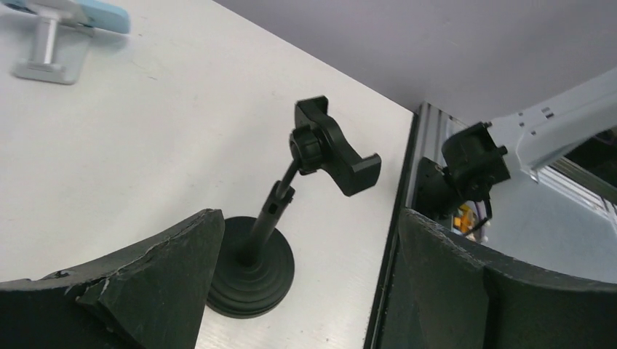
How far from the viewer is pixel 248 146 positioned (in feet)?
1.497

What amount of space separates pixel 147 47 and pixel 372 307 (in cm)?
51.4

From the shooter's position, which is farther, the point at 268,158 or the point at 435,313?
the point at 268,158

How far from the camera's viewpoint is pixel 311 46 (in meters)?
0.697

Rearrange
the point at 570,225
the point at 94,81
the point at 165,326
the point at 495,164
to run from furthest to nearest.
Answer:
the point at 570,225
the point at 94,81
the point at 495,164
the point at 165,326

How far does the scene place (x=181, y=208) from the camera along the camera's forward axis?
1.196ft

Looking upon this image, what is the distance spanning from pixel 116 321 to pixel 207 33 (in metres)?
0.616

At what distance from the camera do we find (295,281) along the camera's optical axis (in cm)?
36.1

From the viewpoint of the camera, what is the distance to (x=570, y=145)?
400mm

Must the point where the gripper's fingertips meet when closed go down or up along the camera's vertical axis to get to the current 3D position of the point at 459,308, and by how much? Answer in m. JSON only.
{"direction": "down", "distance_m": 0.019}

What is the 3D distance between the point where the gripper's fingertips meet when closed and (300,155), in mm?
54

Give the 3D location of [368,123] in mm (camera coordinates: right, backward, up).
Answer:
(104, -596, 103)

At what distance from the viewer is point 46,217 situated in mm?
308

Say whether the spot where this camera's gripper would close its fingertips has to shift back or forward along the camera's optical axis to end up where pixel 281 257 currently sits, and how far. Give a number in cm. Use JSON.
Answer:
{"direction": "forward", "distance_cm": 21.1}

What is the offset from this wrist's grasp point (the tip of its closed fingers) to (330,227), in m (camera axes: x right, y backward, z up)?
(0.025, -0.275, -0.048)

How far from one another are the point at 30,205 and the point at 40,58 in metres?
0.198

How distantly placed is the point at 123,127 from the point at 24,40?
0.196m

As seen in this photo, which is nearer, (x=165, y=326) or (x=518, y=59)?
(x=165, y=326)

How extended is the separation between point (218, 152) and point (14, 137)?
0.719ft

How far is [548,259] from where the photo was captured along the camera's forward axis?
21.22 inches

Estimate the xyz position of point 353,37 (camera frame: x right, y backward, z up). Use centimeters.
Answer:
(8.5, -65.7, 29.3)

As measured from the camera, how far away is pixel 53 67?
0.390 m

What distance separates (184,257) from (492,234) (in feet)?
1.785

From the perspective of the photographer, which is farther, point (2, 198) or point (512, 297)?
point (2, 198)

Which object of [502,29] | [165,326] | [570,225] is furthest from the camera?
[570,225]

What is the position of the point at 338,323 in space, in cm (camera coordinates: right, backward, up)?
(2.8, -35.0, -16.2)

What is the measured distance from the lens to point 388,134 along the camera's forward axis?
598mm
